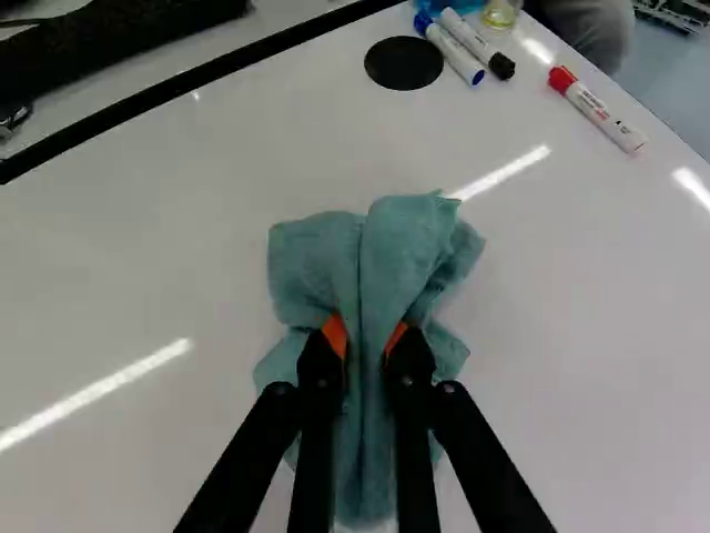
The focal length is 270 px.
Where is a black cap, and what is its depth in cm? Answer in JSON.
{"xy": [503, 67], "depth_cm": 28.1}
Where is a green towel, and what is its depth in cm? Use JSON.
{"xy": [388, 250], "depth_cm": 13.4}
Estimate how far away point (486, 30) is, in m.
0.320
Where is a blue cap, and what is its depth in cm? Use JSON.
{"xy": [422, 22], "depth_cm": 30.9}
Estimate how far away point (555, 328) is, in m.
0.209
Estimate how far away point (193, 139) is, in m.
0.275
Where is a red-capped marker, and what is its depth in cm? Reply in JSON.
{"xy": [599, 108], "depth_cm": 26.2}
